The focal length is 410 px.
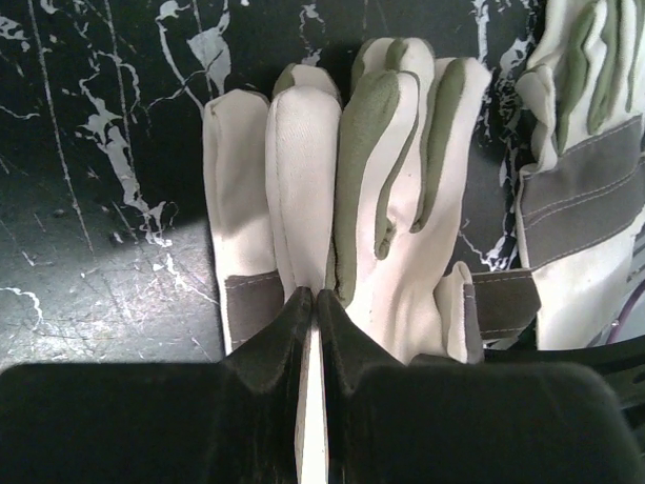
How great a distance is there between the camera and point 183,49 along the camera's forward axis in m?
0.148

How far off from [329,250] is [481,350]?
8.7 centimetres

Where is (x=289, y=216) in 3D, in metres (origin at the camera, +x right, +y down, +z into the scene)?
(-0.011, -0.008, 0.136)

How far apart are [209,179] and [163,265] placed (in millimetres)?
42

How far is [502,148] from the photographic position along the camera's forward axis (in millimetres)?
256

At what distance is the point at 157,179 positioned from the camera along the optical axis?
6.20 inches

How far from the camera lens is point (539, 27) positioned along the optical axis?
238mm

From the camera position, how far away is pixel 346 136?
13.7 centimetres

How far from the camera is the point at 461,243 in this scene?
0.264 meters

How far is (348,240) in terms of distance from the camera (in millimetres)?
148

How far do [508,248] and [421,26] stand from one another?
168 millimetres

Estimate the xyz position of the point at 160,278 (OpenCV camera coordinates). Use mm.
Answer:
(-68, 15, 170)

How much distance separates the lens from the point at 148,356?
0.179m

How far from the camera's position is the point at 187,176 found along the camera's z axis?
0.163 metres

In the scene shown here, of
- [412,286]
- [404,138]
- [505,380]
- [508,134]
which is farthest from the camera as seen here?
[508,134]

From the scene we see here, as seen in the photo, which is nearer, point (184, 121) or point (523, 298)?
point (184, 121)

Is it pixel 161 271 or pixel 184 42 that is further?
pixel 161 271

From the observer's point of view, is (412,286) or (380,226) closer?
(380,226)

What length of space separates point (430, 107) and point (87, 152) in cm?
12.9

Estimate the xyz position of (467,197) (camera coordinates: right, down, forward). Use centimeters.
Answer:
(8.9, -2.7, 25.3)

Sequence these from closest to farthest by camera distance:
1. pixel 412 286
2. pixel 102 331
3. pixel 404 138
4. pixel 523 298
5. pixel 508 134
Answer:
pixel 404 138 → pixel 102 331 → pixel 412 286 → pixel 523 298 → pixel 508 134

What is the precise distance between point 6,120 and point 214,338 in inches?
4.59

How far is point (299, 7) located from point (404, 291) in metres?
0.133
